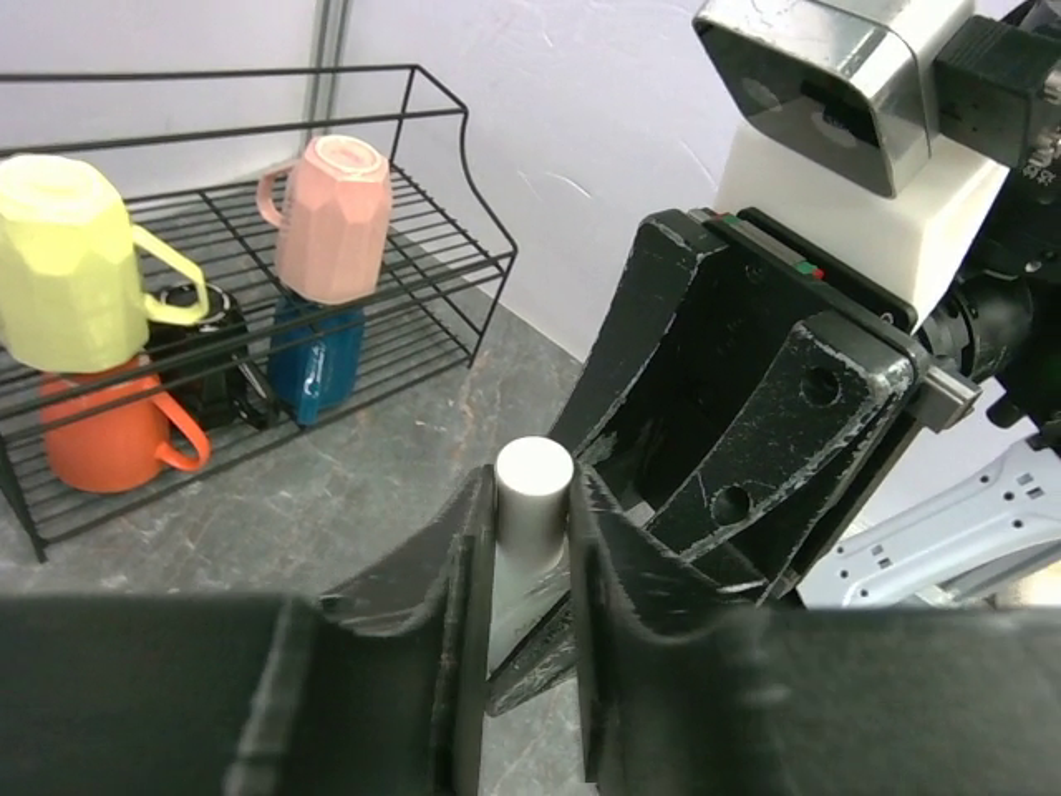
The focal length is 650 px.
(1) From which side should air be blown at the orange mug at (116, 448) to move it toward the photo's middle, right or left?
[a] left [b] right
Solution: a
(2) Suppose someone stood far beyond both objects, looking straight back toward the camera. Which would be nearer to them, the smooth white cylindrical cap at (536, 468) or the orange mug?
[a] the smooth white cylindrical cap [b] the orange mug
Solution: b
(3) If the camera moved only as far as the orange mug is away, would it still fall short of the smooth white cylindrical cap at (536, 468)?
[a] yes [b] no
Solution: b
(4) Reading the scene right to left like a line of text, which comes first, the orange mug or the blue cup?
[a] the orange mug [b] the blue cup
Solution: b
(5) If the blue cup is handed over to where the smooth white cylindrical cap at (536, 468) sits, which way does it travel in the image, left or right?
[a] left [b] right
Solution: b
